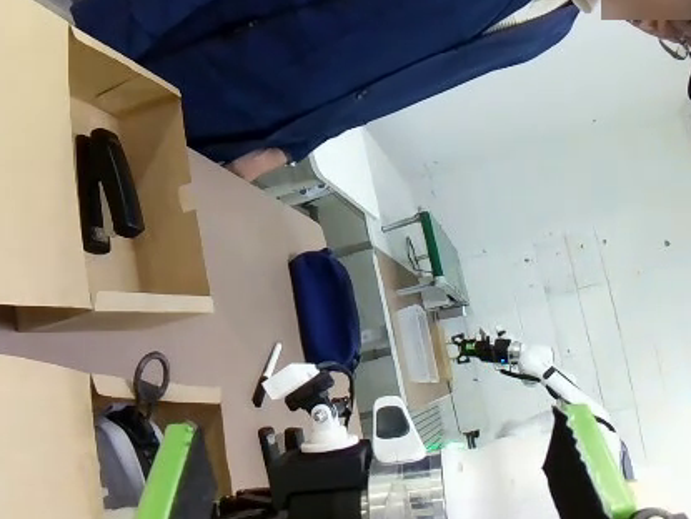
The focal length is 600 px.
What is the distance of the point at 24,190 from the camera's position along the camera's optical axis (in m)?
0.361

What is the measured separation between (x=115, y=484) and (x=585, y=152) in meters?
4.023

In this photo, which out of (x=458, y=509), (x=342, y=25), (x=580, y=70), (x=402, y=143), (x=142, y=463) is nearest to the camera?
(x=458, y=509)

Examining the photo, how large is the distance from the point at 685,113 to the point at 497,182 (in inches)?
57.66

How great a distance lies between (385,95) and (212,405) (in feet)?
1.509

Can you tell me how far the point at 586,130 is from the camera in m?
3.901

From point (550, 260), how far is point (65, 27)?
144.95 inches

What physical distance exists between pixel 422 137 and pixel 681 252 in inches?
74.21

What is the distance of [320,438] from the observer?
40.0cm

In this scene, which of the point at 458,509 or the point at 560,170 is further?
the point at 560,170

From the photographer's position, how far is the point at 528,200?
3.932m

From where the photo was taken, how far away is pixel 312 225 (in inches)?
46.98

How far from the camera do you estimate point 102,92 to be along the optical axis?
1.819 ft

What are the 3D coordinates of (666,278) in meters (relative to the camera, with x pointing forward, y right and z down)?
(3.467, 2.041, 0.112)

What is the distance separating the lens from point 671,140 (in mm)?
3684

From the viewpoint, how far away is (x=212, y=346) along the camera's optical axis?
72.1 cm

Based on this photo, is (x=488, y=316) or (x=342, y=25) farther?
(x=488, y=316)

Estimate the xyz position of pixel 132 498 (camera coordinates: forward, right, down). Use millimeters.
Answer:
(399, -156, 174)

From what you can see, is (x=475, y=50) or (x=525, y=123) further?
(x=525, y=123)

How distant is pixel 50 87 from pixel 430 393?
7.037 feet

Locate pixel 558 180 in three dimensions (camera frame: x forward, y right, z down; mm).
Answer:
(3892, 1439, -540)

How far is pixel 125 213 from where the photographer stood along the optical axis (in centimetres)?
53.7

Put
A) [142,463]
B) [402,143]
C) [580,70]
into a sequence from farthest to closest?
1. [402,143]
2. [580,70]
3. [142,463]
